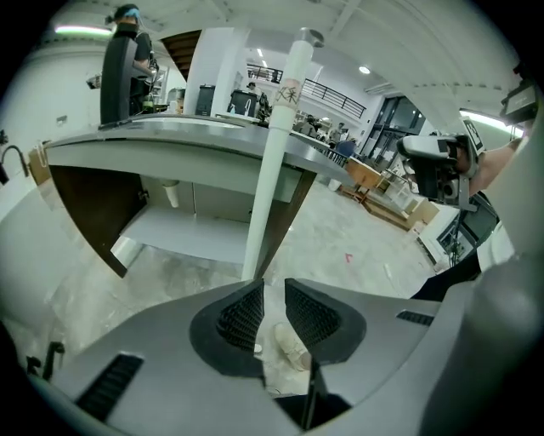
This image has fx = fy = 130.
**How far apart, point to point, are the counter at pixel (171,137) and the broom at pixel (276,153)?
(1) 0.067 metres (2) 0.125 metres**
(2) 0.125 metres

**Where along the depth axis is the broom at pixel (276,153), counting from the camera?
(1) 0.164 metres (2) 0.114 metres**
(2) 0.114 metres

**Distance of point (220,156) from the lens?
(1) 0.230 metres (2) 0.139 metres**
(2) 0.139 metres

